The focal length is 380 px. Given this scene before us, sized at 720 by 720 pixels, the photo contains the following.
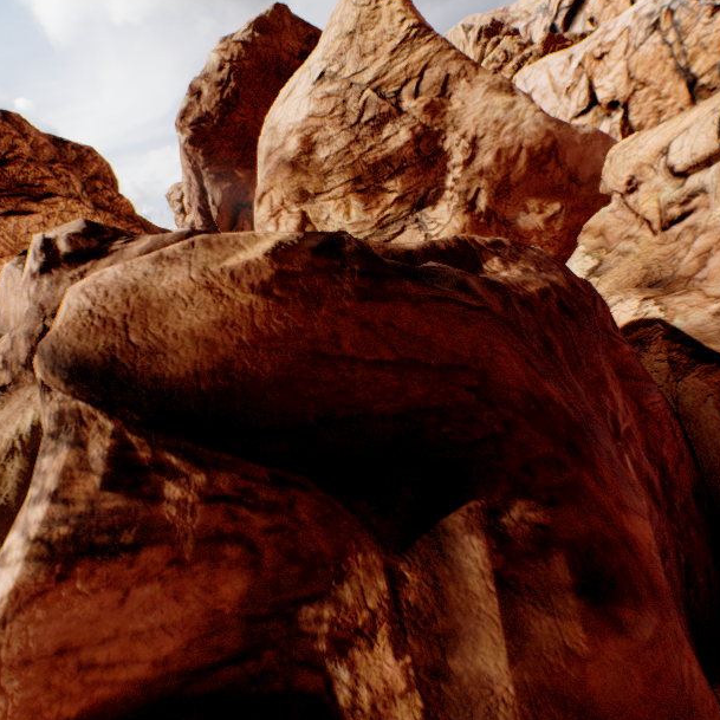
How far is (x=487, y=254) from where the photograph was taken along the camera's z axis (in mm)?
9757

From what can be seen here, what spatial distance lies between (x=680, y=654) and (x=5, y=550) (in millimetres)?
7485

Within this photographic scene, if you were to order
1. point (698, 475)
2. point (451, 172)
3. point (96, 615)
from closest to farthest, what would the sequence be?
point (96, 615)
point (698, 475)
point (451, 172)

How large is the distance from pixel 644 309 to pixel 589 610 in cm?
1420

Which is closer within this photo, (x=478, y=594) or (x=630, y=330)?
(x=478, y=594)

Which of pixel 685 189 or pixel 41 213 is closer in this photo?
pixel 685 189

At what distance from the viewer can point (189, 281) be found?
4459mm

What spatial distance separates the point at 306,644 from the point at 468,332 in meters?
3.95

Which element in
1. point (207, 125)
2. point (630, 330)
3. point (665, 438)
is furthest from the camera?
point (207, 125)

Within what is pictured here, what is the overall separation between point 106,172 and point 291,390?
116 feet

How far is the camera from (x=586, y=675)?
11.9 ft

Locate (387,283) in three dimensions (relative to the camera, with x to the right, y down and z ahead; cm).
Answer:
(35, -99, 486)

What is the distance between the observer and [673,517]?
29.5 feet

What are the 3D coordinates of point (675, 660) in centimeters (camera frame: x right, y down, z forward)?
(371, 353, 447)

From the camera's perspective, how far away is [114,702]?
3.13 m

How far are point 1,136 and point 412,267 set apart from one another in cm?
3036

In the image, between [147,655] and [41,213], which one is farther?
[41,213]

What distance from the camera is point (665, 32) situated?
34888 mm

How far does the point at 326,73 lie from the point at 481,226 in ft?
60.7

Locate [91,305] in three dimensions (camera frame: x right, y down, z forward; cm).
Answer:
(-317, -64, 442)

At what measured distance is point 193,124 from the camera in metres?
44.7

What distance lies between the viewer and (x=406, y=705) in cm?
359

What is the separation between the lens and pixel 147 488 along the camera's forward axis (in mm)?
3953
